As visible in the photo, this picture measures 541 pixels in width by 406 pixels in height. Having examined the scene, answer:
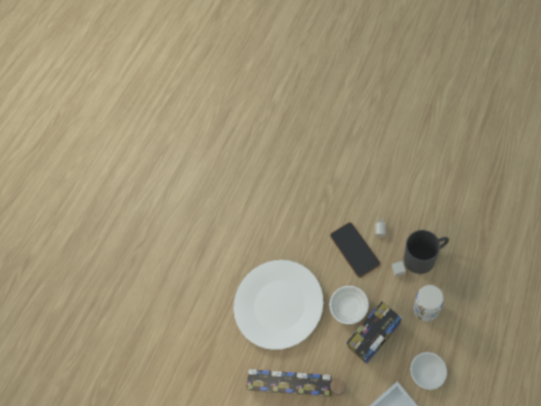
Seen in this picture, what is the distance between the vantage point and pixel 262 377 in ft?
3.815

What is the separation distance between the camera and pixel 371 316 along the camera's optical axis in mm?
1142

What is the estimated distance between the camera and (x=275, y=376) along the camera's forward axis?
1158 mm

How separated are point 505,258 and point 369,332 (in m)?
0.425

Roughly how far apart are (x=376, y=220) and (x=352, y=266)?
0.498 ft

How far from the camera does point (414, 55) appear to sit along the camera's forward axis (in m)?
1.561

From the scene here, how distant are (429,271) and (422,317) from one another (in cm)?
14.0

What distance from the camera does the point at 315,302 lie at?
4.085 ft

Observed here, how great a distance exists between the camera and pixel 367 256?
1.278 metres

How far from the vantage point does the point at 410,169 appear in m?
1.378

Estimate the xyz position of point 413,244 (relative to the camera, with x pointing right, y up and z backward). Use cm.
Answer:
(38.7, -11.3, -126.1)

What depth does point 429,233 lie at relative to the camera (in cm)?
118.0

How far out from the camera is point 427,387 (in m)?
1.095

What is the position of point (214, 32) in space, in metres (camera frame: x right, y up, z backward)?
(-0.198, 0.618, -1.781)

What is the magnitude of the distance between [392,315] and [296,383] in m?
0.285

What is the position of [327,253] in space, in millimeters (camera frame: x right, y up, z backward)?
(159, -141, -1315)
